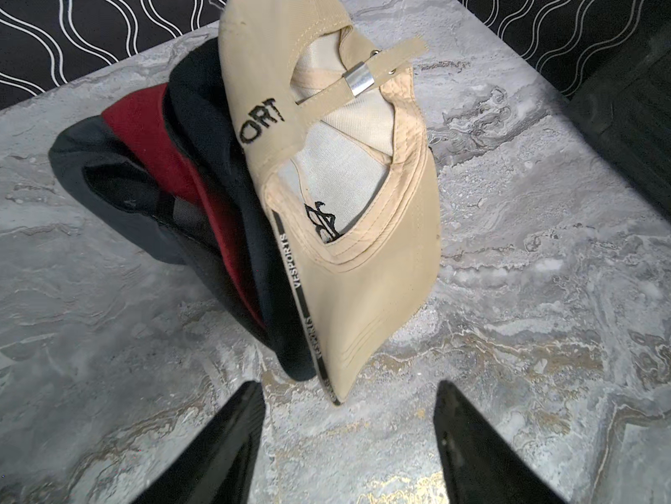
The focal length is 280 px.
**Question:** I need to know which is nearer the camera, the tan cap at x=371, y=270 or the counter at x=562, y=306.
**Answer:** the tan cap

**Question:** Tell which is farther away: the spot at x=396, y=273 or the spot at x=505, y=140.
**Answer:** the spot at x=505, y=140

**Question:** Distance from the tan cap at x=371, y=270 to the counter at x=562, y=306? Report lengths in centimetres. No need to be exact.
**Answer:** ~21 cm

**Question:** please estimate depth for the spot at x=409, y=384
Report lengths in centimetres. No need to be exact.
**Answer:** ~24 cm

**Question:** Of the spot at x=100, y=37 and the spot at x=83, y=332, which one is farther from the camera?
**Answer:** the spot at x=100, y=37

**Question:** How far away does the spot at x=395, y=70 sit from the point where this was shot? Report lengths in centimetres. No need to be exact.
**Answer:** ~23 cm

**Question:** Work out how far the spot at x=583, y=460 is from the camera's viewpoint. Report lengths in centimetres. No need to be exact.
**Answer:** ~23 cm

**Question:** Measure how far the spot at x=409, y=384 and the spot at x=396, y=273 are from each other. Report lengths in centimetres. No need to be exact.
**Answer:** ~9 cm

